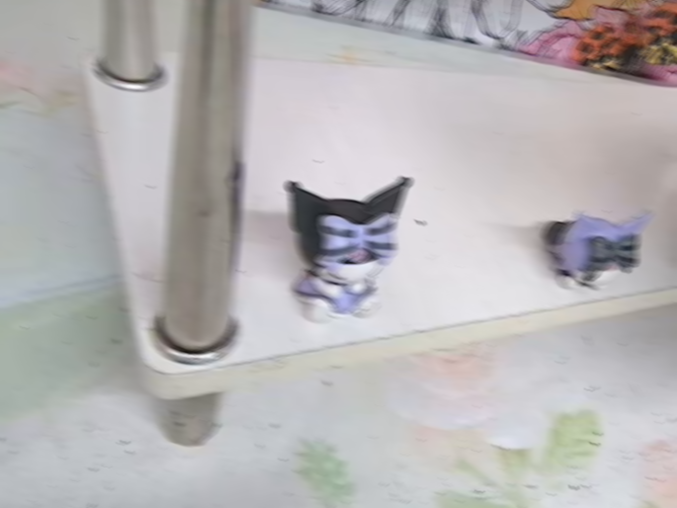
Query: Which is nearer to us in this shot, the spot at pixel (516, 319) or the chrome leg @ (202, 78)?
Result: the chrome leg @ (202, 78)
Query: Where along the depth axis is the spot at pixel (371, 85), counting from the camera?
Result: roughly 43.0cm
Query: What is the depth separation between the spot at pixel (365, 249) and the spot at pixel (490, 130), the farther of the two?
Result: roughly 15.3cm
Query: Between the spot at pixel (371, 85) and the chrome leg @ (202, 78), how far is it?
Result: roughly 24.6cm
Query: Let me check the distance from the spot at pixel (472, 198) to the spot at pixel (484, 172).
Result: roughly 2.9cm
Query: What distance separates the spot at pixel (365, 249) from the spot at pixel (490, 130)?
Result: roughly 19.1cm
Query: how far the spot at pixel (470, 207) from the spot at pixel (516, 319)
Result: roughly 7.4cm
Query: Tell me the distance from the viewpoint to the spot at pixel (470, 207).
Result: roughly 37.1cm
